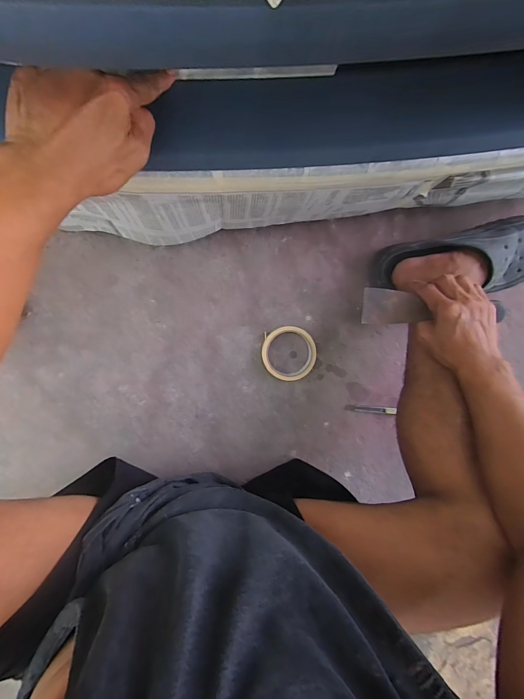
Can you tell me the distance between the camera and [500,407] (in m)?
0.364

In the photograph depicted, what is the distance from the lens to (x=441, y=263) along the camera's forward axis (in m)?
0.478

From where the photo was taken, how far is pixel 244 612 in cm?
23.7

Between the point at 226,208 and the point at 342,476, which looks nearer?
the point at 226,208

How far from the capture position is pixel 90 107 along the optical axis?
0.229 metres

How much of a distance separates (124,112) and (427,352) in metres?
0.432

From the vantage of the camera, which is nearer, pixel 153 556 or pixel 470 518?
pixel 153 556

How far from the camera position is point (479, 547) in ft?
1.111

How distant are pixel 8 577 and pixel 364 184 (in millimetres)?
545

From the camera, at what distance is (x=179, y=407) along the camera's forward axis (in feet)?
1.842

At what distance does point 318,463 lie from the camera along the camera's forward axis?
0.595 metres

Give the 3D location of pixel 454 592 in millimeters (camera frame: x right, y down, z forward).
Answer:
(205, 259, 334)

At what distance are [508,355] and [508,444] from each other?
1.285 feet

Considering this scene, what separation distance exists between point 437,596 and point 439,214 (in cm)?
58.5

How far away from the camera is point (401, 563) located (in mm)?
369

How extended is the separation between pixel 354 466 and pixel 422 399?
9.42 inches

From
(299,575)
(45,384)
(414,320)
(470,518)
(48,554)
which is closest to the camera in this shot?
(299,575)

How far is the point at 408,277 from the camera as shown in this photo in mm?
504

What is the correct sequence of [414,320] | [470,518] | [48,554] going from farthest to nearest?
[414,320]
[470,518]
[48,554]

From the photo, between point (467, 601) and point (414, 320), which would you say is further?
point (414, 320)

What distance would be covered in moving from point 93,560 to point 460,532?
1.341 feet

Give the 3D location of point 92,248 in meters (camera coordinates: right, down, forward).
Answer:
(-0.283, -0.169, 0.524)

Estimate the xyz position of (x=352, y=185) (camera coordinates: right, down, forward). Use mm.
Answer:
(106, -191, 365)
